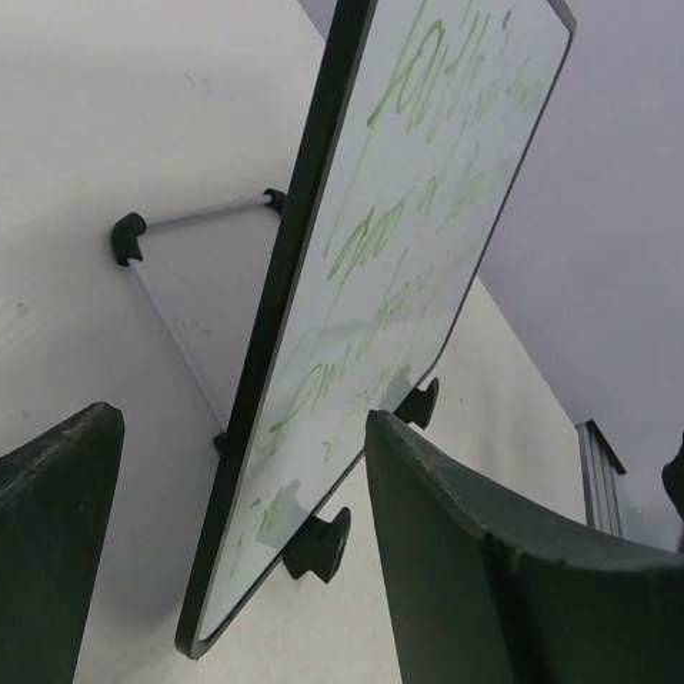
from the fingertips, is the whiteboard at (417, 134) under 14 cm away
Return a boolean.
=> True
